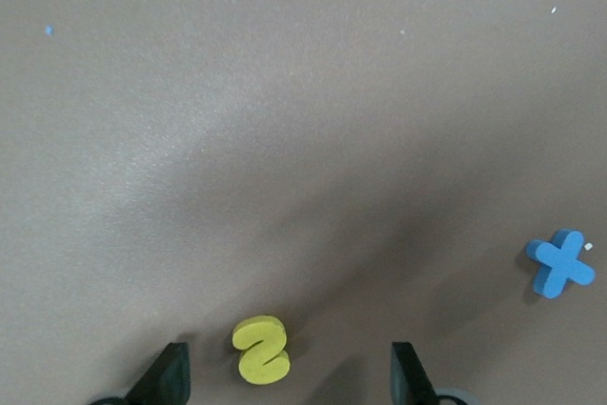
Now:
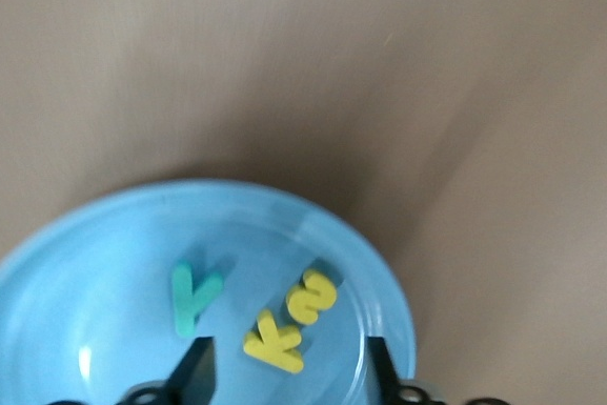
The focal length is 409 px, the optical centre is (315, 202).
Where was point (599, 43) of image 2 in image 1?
out of view
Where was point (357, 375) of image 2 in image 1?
out of view
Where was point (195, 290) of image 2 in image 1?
out of view
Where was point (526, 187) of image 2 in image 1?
out of view
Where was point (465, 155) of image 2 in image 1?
out of view
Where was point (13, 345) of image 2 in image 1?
out of view
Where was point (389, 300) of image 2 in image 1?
out of view
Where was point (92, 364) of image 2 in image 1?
out of view
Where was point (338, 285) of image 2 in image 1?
out of view
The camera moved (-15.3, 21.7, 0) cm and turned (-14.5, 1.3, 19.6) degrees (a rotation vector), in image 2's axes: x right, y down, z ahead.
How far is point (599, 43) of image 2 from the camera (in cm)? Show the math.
Same point in image 1: out of view, so can't triangulate
Estimated depth: about 20.3 cm
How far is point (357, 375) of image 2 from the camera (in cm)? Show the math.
Same point in image 1: out of view, so can't triangulate
Estimated depth: about 21.2 cm
